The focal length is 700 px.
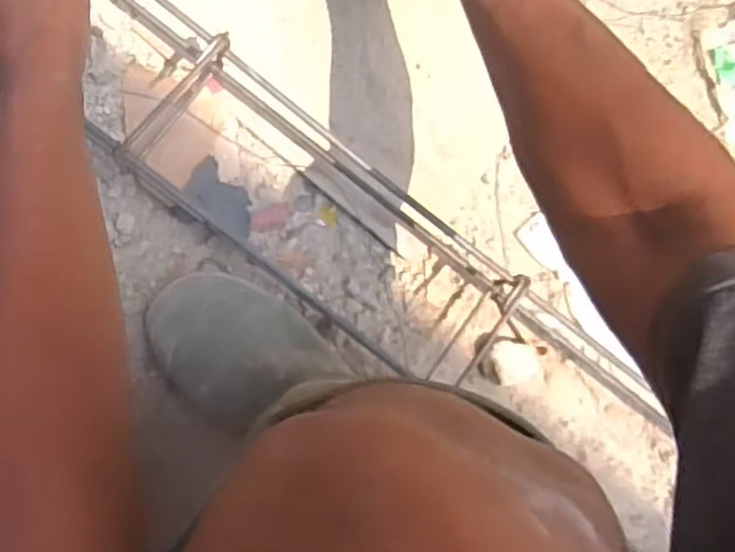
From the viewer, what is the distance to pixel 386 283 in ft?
2.048

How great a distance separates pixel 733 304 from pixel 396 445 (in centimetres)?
18.4

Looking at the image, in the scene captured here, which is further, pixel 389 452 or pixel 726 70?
pixel 726 70

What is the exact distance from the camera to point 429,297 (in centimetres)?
63.9

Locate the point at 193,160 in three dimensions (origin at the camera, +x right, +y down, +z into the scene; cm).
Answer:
(-14.5, -9.5, 55.6)

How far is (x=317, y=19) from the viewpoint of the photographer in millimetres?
583

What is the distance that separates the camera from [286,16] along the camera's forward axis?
583mm

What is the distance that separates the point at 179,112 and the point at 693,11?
19.22 inches

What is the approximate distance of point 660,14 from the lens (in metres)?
0.661

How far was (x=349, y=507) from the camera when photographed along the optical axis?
132mm

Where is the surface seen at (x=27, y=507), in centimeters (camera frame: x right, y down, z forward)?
(-11.5, 7.7, 23.4)

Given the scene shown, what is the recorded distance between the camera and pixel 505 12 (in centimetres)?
39.6

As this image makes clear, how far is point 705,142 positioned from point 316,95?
0.334 meters

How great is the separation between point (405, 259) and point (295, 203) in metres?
0.108

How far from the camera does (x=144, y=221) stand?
55.3cm

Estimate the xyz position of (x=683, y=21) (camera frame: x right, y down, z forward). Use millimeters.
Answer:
(290, -240, 670)

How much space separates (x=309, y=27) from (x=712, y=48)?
0.376 meters

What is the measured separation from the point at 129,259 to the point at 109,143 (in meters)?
0.115

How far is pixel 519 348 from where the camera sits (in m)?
0.652
